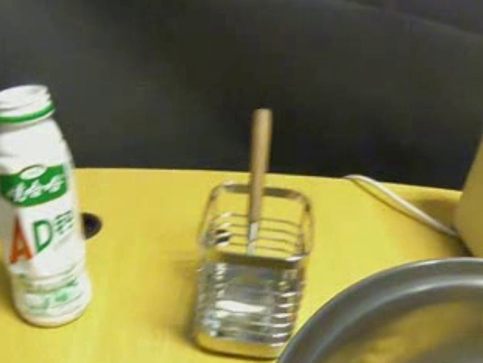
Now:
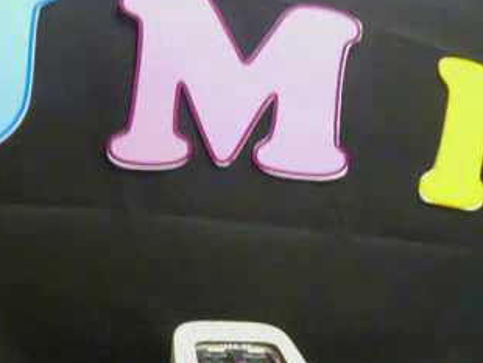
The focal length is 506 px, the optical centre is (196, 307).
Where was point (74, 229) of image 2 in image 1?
[333, 22]
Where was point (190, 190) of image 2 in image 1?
[441, 3]
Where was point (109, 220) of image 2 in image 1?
[367, 15]
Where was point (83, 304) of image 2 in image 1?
[332, 101]
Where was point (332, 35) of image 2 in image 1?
out of view
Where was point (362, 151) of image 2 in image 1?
out of view
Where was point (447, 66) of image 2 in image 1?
out of view
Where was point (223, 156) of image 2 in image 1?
out of view
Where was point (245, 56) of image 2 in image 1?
out of view
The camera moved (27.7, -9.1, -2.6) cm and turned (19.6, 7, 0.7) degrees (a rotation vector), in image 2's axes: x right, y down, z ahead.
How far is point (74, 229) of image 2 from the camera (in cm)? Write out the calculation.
Same point in image 1: (333, 22)
Lens distortion: too large to triangulate
Depth by eye ≈ 70.7 cm
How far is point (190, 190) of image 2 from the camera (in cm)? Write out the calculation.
Same point in image 1: (441, 3)
Lens distortion: too large to triangulate
Depth by eye ≈ 71.1 cm
